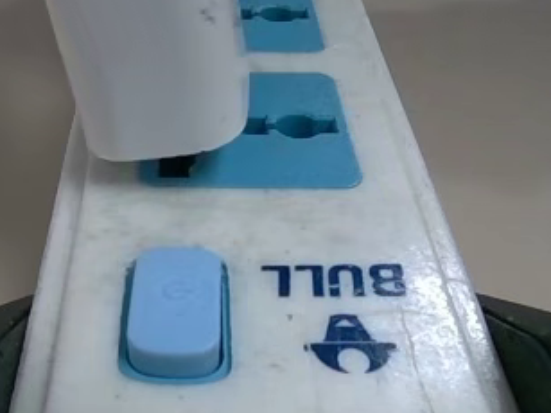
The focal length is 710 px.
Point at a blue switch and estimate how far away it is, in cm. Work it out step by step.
Position in the image: (173, 307)
Edge pixels: (122, 315), (228, 315)
Size in the image = 228 - 122 = 106 px
Actual size ~ 1.2 cm
Distance from the camera = focal length * actual size / size in the image = 710 * 1.2 / 106 = 8.0 cm
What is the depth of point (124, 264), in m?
0.091
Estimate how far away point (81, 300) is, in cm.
8.7
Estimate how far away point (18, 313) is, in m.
0.090
